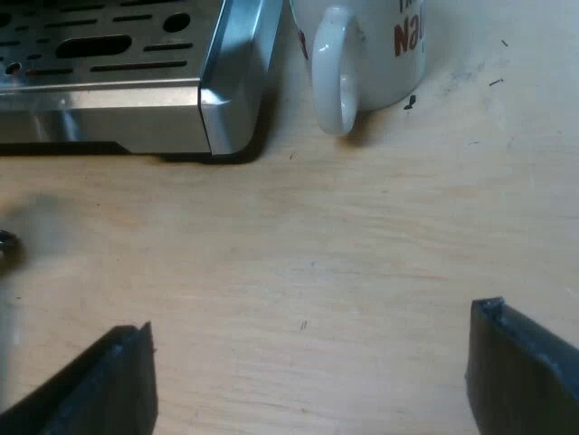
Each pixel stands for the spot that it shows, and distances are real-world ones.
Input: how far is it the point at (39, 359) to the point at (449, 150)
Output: Around 10.7 in.
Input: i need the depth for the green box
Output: This photo doesn't show any green box.
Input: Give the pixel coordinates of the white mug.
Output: (362, 54)
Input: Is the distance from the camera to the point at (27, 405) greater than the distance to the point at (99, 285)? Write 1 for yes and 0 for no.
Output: 0
